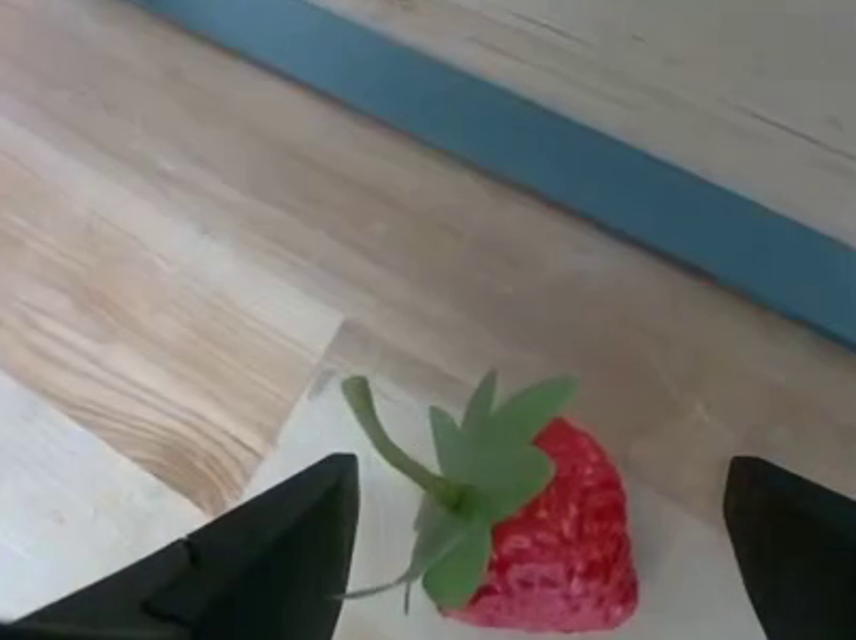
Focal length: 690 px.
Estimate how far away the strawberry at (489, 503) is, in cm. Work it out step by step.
Real size ~ 4.0 cm
Edges: (487, 376), (492, 626)
Apparent size = sqrt((492 - 487)**2 + (626 - 376)**2) = 250 px
Depth = focal length * real size / apparent size = 690 * 4.0 / 250 = 11.0 cm
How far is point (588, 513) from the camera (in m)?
0.10
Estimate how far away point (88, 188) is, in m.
0.14
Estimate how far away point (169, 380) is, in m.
0.13
